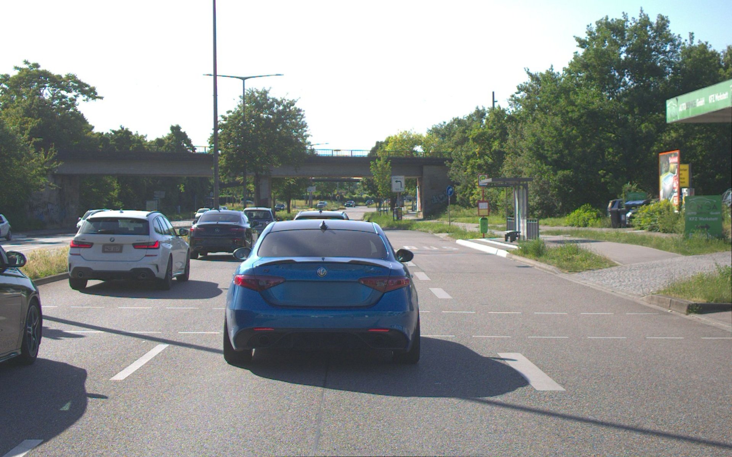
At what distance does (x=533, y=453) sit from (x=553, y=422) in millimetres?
1164

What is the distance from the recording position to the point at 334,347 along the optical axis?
11.4m

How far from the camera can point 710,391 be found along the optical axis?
37.2ft

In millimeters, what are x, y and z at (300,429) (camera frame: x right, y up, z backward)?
(-439, -1433, -9162)

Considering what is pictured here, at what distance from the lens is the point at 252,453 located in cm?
822

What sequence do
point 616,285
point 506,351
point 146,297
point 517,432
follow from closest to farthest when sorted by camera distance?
1. point 517,432
2. point 506,351
3. point 146,297
4. point 616,285

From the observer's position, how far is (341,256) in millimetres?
11837

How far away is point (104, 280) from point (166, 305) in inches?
139

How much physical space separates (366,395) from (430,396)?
21.4 inches

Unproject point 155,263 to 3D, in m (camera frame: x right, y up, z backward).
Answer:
(-3.59, -0.67, -22.56)

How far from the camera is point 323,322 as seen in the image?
11.4 m

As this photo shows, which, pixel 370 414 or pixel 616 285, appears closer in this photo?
pixel 370 414

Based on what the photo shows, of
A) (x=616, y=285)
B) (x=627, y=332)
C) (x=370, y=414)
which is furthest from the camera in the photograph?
(x=616, y=285)

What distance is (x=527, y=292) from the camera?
25.4 m

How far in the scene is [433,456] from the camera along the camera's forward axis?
8195 mm

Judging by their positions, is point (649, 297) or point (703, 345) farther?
point (649, 297)

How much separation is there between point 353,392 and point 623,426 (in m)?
2.51

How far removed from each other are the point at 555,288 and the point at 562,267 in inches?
275

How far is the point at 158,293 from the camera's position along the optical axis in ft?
75.4

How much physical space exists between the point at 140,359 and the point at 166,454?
5.14 meters

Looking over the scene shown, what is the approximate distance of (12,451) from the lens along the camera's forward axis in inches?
323

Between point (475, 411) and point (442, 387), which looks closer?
point (475, 411)

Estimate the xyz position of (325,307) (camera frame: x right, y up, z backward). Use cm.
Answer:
(-34, -72, -1138)
